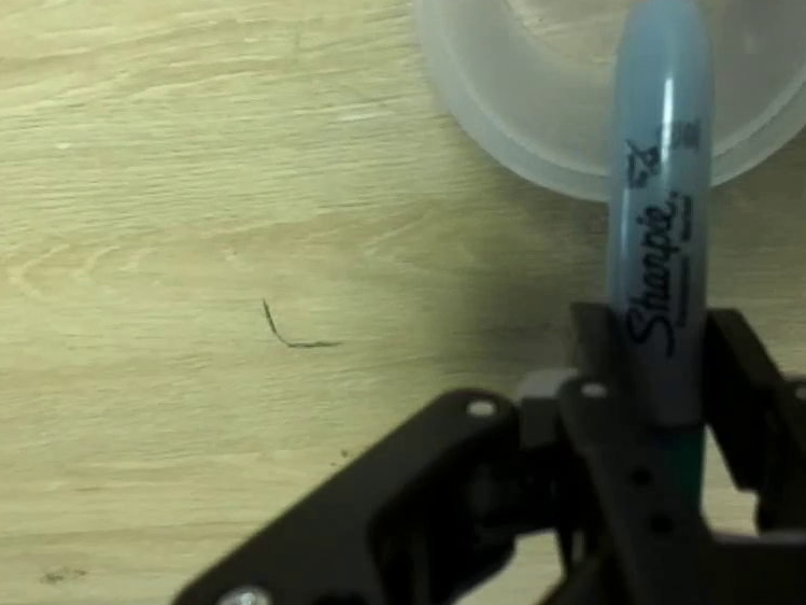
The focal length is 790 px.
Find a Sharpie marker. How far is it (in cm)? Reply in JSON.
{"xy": [661, 96], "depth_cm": 15.5}
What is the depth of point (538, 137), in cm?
24.6
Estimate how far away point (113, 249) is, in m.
0.330
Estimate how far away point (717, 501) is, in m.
0.396
